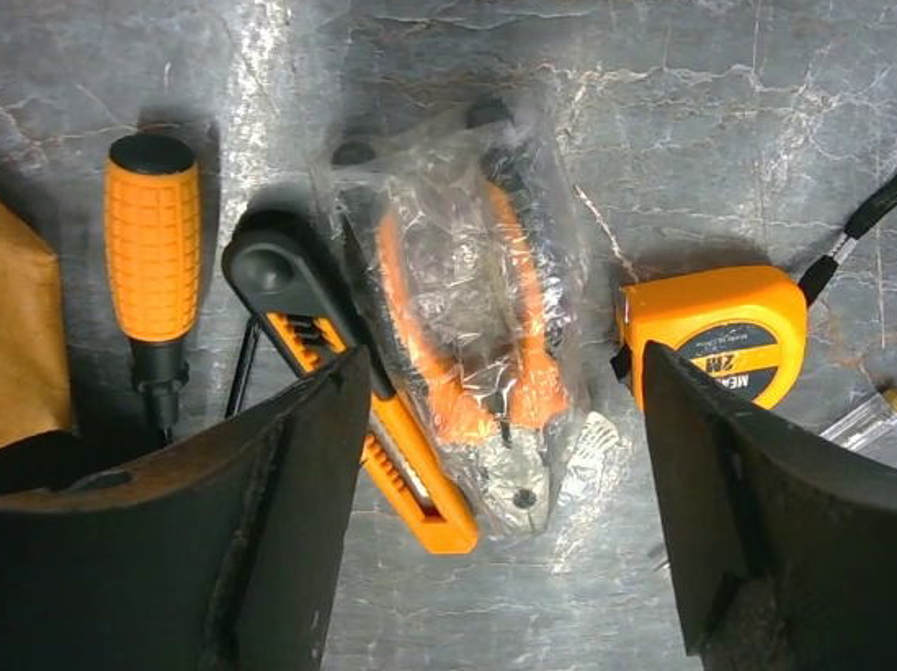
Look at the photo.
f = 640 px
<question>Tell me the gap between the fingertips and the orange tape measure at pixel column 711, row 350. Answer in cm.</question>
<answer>It measures 8.5 centimetres.</answer>
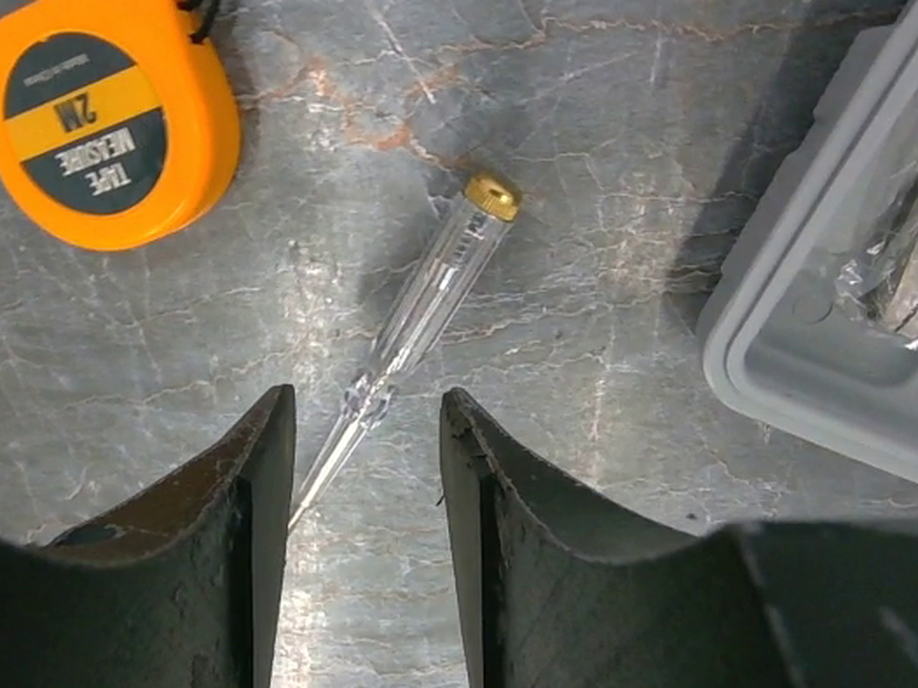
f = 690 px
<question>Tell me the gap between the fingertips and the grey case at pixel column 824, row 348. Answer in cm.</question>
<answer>It measures 10.5 centimetres.</answer>
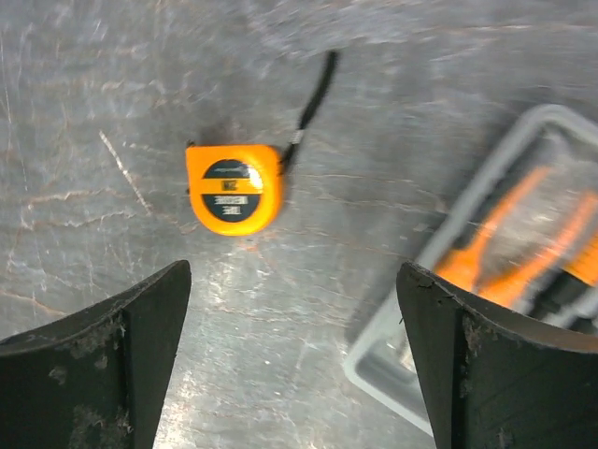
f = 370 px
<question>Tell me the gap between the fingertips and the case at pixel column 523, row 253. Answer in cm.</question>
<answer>It measures 14.0 centimetres.</answer>
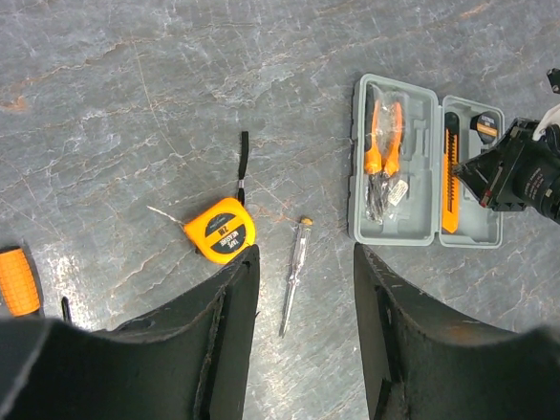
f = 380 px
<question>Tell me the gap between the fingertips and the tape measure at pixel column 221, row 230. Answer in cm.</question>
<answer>It measures 23.2 centimetres.</answer>
